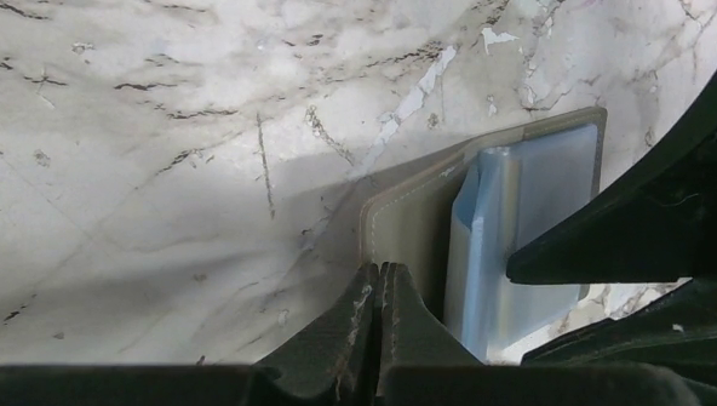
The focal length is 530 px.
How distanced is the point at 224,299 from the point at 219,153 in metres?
0.04

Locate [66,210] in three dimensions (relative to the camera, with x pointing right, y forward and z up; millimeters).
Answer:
(-69, 132, -2)

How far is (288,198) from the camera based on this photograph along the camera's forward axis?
0.539 feet

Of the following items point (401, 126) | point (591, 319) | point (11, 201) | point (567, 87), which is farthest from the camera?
point (591, 319)

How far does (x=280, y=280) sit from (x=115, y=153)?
0.207 ft

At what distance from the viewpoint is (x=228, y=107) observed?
146mm

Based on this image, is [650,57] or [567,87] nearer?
[567,87]

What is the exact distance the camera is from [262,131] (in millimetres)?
153

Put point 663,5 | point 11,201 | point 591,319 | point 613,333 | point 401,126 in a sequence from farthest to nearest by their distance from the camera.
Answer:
1. point 591,319
2. point 663,5
3. point 401,126
4. point 613,333
5. point 11,201

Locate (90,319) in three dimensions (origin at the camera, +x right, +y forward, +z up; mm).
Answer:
(-69, 143, -30)

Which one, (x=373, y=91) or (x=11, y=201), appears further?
(x=373, y=91)

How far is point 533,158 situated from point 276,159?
4.33 inches

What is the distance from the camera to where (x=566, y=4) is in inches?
8.20

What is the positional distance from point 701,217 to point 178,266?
7.11 inches

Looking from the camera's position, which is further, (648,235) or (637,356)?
(648,235)

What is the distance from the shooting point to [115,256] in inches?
5.56

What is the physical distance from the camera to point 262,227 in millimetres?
162

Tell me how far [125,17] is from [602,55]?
19.9cm

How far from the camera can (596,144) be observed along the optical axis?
0.24 metres

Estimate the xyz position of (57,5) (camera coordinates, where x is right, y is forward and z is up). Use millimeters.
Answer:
(-64, 119, 42)

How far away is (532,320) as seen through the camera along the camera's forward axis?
0.799 feet

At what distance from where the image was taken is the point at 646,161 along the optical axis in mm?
182
